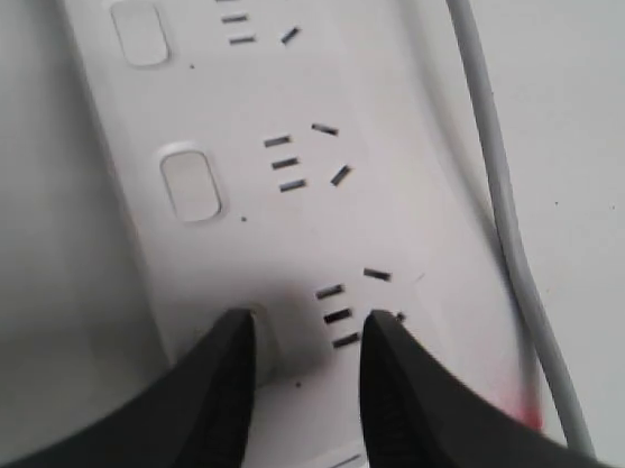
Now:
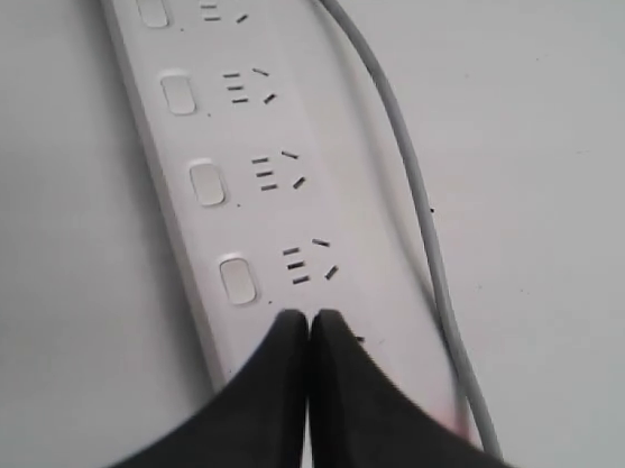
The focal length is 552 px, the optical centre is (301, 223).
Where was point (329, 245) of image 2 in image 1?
[338, 133]
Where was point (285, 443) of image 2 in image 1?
on the gripper
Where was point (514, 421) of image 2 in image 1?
[603, 390]
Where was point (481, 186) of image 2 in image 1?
[563, 63]
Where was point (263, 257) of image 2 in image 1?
[232, 151]
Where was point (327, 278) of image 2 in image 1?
[333, 184]
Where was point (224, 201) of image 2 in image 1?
[169, 61]
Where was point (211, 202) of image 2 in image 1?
[146, 62]
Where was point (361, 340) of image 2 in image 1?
[387, 278]
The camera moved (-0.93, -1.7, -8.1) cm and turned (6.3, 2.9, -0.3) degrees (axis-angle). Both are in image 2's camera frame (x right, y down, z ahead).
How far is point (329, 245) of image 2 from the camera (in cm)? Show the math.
In image 1: (338, 133)
Lens distortion: small
Corrected for the turn = (338, 133) rotated by (-6.3, -2.9, 0.3) degrees = (310, 195)
Shift in y = 195 - 245 = -50 px
Pixels from centre = 195 - 223 = -28 px
Depth = (focal length * move down - pixels from centre * move ahead) / shift = (552 * (-1.7) - (-28) * (-8.1)) / (-50) = (-938.4 - 226.8) / (-50) = -1165.2 / (-50) = 23.3 cm
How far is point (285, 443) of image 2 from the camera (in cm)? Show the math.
In image 1: it moves with the camera, so can't triangulate
Depth by eye: about 6.7 cm
